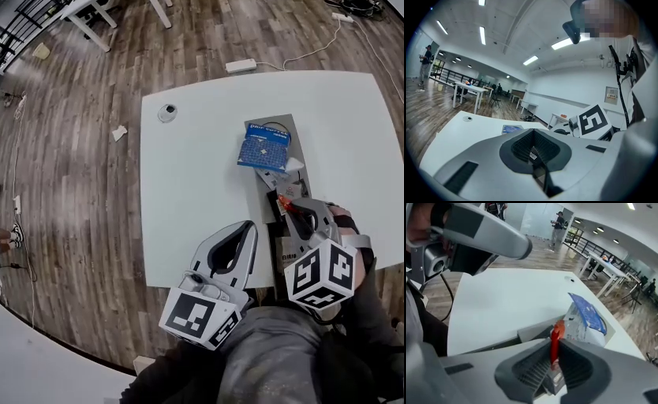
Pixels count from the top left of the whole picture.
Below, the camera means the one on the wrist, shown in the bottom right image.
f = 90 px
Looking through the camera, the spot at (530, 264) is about 209 centimeters away.
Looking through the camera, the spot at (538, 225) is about 406 centimeters away.
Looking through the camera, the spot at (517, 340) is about 17 centimeters away.
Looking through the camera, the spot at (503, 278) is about 35 centimeters away.
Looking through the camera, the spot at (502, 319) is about 24 centimeters away.
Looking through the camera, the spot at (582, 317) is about 14 centimeters away.
